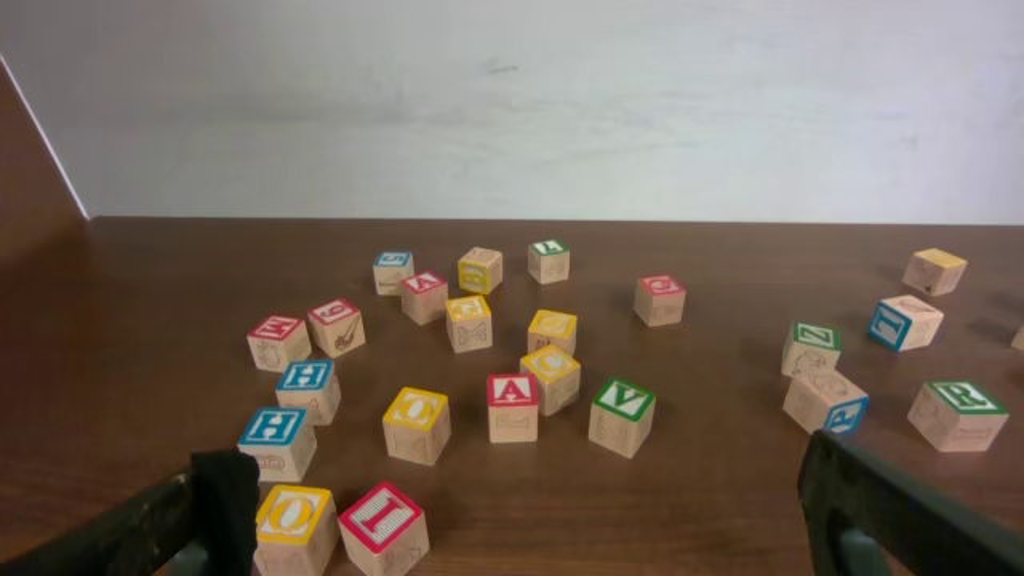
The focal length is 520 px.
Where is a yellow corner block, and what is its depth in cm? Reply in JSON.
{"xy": [293, 506], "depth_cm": 24.9}
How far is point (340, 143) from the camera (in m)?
0.583
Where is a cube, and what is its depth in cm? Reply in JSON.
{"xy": [418, 418], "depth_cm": 29.9}
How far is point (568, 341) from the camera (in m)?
0.375
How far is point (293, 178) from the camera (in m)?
0.605
